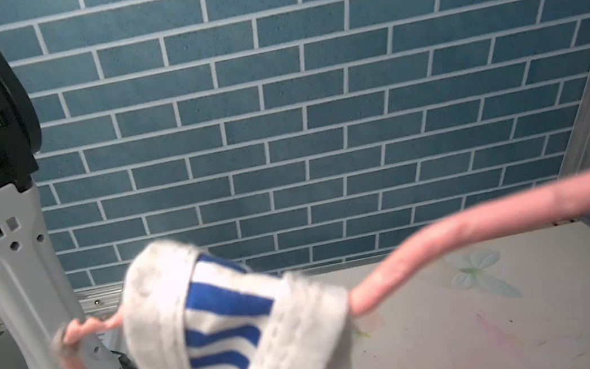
### From the camera, how far is the point at <249, 238>?
Options: 143 cm | 307 cm | 66 cm | 31 cm
66 cm

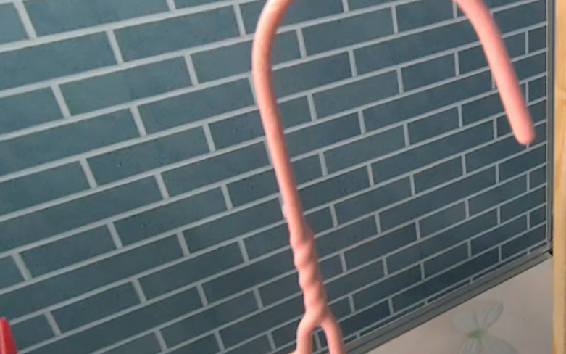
### From the camera, how far is the point at <55, 233>?
Options: 37 cm | 66 cm
66 cm

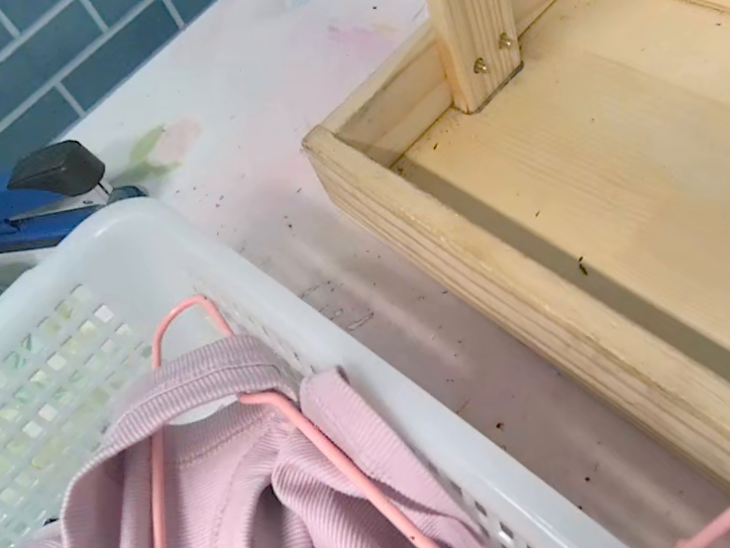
### From the camera, how far is the point at <621, 122>?
Options: 10 cm | 39 cm | 5 cm | 19 cm
39 cm

